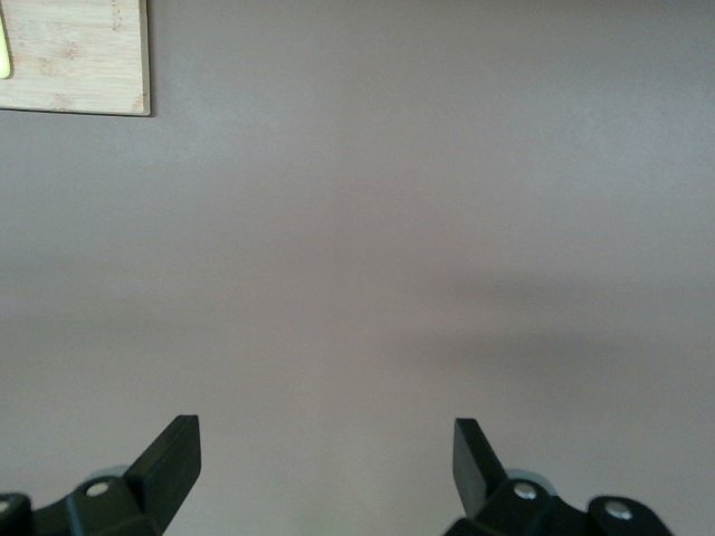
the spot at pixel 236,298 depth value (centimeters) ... 55.4
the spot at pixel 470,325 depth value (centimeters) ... 55.7
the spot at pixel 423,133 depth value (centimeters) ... 50.9
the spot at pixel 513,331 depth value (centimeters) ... 55.7
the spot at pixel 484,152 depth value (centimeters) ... 51.3
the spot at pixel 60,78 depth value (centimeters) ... 49.4
